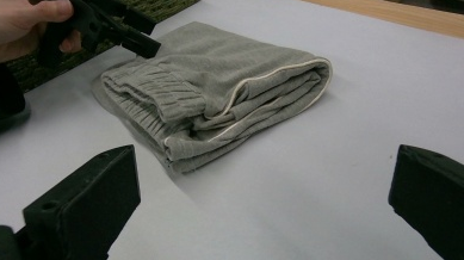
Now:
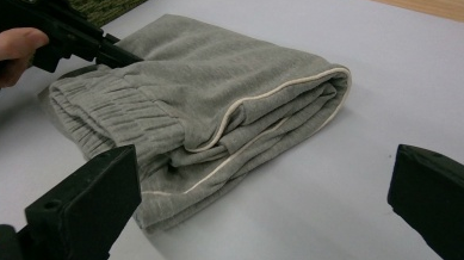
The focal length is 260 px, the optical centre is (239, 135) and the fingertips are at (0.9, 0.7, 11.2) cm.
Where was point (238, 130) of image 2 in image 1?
[243, 103]
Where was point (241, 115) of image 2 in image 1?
[246, 91]
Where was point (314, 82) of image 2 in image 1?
[301, 69]
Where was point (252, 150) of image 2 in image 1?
[253, 118]
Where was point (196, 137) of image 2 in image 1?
[213, 108]
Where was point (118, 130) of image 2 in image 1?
[159, 97]
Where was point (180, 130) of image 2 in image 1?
[203, 102]
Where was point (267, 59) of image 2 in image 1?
[269, 55]
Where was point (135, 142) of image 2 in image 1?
[170, 107]
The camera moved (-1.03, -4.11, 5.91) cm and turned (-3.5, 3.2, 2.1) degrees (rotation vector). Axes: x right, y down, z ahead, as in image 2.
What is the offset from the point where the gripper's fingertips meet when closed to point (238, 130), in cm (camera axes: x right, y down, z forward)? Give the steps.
Match in image 1: (243, 103)
Lens distortion: small
Corrected for the turn = (243, 103) rotated by (3.5, -3.2, -2.1) degrees = (227, 87)
Parallax in y = 87 − 130 = -43 px
Pixels from centre = 87 − 135 = -48 px
Depth = (focal length × move down − pixels from centre × move ahead) ÷ parallax = (260 × (-4.11) − (-48) × 5.91) ÷ (-43) = (-1068.6 − (-283.68)) ÷ (-43) = -784.92 ÷ (-43) = 18.3 cm
Right of the camera = (x − centre x) × depth ÷ focal length = (238 − 239) × 18.3 ÷ 260 = -0.1 cm
Down from the camera = (y − centre y) × depth ÷ focal length = (130 − 135) × 18.3 ÷ 260 = -0.4 cm
Offset = (right, down, depth) − fingertips = (-0.1, -0.4, 18.3) − (0.9, 0.7, 11.2) = (-1.0, -1.1, 7.1) cm
Is that point where the fingertips would close? no
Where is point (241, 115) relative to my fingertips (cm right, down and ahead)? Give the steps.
Match in image 1: (246, 91)
Lens distortion: small
Corrected for the turn = (246, 91) rotated by (3.5, -3.2, -2.1) degrees = (230, 74)
Parallax in y = 74 − 115 = -41 px
Pixels from centre = 74 − 135 = -61 px
Depth = (focal length × move down − pixels from centre × move ahead) ÷ parallax = (260 × (-4.11) − (-61) × 5.91) ÷ (-41) = (-1068.6 − (-360.51)) ÷ (-41) = -708.09 ÷ (-41) = 17.3 cm
Right of the camera = (x − centre x) × depth ÷ focal length = (241 − 239) × 17.3 ÷ 260 = 0.1 cm
Down from the camera = (y − centre y) × depth ÷ focal length = (115 − 135) × 17.3 ÷ 260 = -1.3 cm
Offset = (right, down, depth) − fingertips = (0.1, -1.3, 17.3) − (0.9, 0.7, 11.2) = (-0.8, -2.0, 6.1) cm
Is that point where the fingertips would close? no
